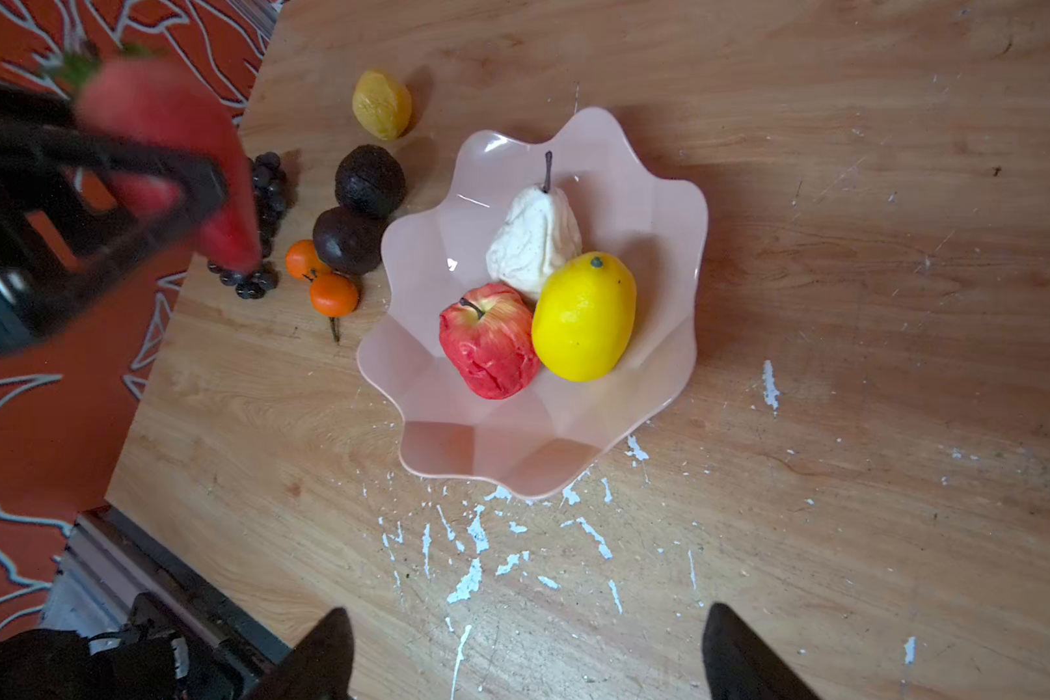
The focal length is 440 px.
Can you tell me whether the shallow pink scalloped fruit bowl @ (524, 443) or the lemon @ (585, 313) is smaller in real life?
the lemon
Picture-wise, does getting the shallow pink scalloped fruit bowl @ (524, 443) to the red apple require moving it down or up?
up
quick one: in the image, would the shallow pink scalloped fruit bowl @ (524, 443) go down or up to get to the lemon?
up
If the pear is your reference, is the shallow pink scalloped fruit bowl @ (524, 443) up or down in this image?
down
